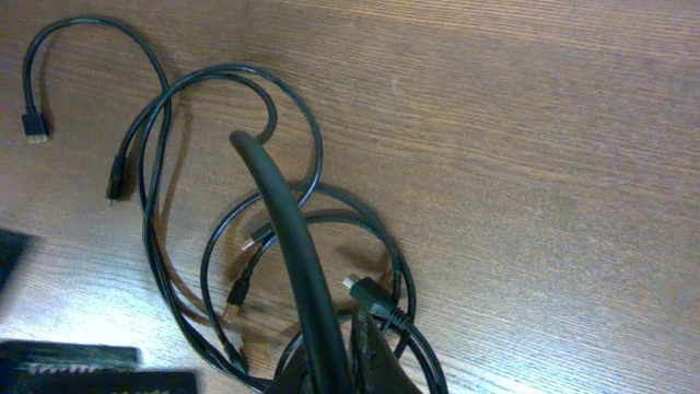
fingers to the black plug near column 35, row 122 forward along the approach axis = 25.1 cm
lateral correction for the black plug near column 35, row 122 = left
